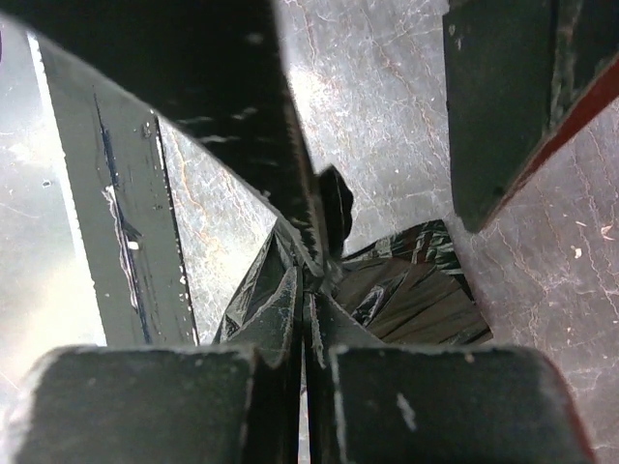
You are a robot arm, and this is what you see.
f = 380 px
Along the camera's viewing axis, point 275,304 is 106 mm out.
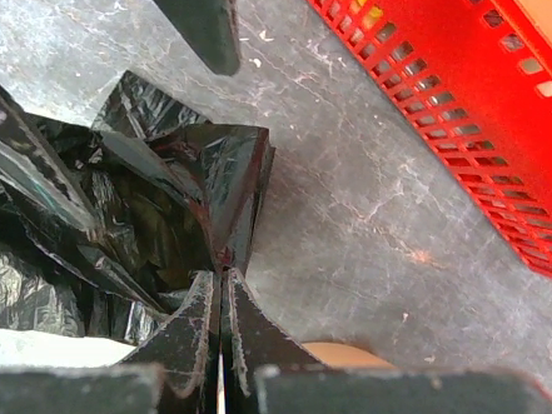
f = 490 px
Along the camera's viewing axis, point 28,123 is 112 mm out.
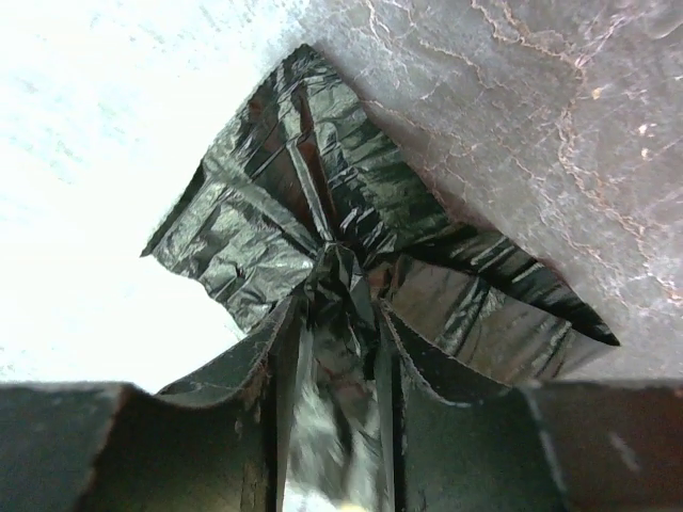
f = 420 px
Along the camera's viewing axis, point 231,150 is 151 mm out.
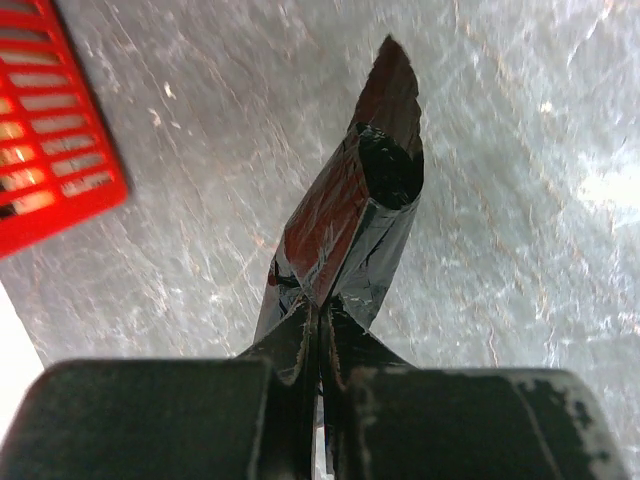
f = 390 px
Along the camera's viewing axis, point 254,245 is 287 mm out.
